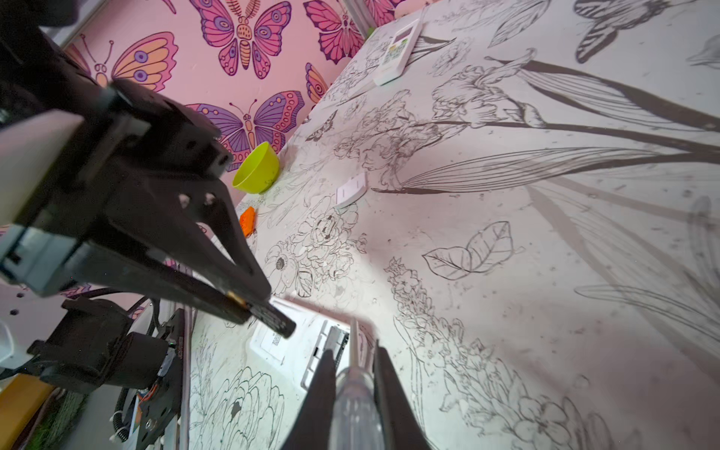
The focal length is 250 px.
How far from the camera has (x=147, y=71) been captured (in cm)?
50.6

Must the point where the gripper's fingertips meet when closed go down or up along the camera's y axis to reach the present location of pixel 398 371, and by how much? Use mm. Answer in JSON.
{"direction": "down", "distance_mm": 48}

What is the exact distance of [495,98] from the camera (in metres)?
0.25

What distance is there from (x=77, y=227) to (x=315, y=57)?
2.234 feet

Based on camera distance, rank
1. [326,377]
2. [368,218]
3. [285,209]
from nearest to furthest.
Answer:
1. [326,377]
2. [368,218]
3. [285,209]

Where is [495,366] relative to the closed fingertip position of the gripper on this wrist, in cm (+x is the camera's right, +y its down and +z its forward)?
(8.1, 2.8, 4.9)

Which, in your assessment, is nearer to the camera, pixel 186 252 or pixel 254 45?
pixel 186 252

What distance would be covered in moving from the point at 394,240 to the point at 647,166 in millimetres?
168

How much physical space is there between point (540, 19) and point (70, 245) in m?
0.42

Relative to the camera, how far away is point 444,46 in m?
0.37

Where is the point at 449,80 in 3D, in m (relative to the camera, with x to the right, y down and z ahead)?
(0.121, -0.164, 0.320)

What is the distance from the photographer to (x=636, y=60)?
183 mm

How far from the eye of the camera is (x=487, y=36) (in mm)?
317

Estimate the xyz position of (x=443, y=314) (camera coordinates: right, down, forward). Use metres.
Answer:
(0.062, 0.062, 0.176)

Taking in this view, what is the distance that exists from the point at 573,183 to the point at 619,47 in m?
0.12

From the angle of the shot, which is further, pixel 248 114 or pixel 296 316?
pixel 248 114

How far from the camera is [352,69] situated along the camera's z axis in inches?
23.29

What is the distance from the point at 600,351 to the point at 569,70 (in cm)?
21.0

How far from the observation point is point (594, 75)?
198 mm

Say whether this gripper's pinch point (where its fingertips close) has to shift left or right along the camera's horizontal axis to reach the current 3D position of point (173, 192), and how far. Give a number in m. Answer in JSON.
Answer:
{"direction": "left", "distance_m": 0.083}

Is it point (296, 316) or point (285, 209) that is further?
point (285, 209)

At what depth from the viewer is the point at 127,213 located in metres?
0.11

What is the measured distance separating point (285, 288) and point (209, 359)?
14.4cm

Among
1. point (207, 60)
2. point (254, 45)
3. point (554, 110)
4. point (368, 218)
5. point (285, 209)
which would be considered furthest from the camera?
point (254, 45)

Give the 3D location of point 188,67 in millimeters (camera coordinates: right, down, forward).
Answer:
(-350, -301, 536)

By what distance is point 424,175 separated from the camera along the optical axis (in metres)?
0.26

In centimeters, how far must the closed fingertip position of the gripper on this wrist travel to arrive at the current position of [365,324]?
12.2
